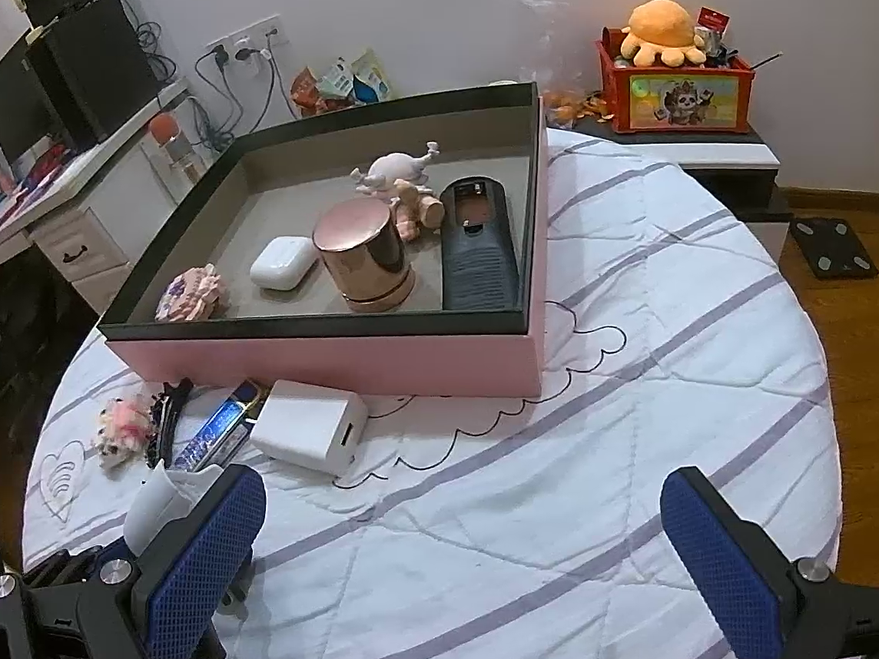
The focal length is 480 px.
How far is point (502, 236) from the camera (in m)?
0.279
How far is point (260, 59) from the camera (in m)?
1.046
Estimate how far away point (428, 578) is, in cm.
17.8
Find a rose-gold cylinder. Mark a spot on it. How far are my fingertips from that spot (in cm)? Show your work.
Where the fingertips would meet: pixel (463, 467), depth ≈ 12.9 cm
Rose-gold cylinder: pixel (355, 238), depth ≈ 24.2 cm
Forward = object depth − fingertip depth = 24.2 − 12.9 = 11.3 cm
Right of the fingertips ≈ -5.6 cm
Down from the fingertips ≈ -8.9 cm
Distance = √(forward² + right² + down²) = √(11.3² + (-5.6)² + (-8.9)²) = 15.4 cm
